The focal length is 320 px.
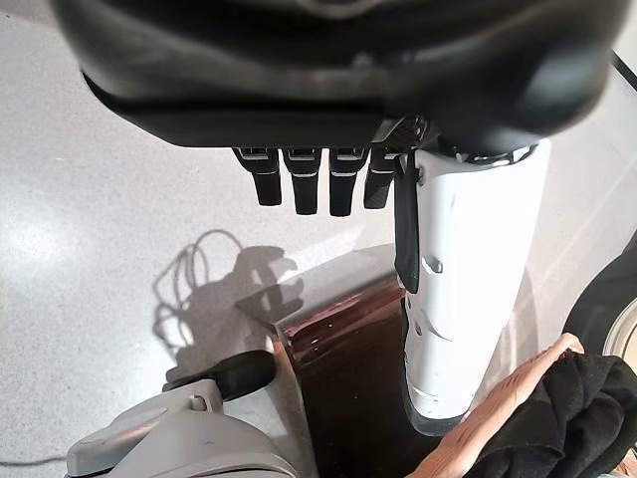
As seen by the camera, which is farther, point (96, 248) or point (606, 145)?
point (606, 145)

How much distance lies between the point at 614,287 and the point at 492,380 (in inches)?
13.39

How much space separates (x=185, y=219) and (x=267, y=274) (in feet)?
0.569

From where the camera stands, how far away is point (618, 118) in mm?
1113

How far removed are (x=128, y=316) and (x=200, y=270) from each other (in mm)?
123

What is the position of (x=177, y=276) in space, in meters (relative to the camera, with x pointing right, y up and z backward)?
(-0.249, -0.070, -0.537)

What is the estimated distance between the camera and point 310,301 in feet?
1.931

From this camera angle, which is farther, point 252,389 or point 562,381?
point 252,389

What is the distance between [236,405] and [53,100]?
0.613m

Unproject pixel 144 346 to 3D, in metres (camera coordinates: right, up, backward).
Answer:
(-0.279, -0.171, -0.494)

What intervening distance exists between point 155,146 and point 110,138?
0.073 m

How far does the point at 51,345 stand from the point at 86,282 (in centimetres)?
9.6

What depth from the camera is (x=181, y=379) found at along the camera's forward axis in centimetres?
49.0

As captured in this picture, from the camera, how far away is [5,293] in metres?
0.465

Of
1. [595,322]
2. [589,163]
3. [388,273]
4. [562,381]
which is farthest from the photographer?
[589,163]

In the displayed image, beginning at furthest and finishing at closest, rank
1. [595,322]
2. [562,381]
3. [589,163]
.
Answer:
[589,163] > [595,322] > [562,381]

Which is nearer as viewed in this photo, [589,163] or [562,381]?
[562,381]

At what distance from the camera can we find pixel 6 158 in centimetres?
51.7

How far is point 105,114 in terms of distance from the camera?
586mm

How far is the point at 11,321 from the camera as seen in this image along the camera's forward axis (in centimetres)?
45.7

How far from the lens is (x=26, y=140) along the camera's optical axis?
1.752 ft

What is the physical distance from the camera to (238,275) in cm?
56.6

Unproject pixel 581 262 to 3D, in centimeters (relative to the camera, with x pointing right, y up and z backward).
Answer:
(67.7, -7.5, -85.2)
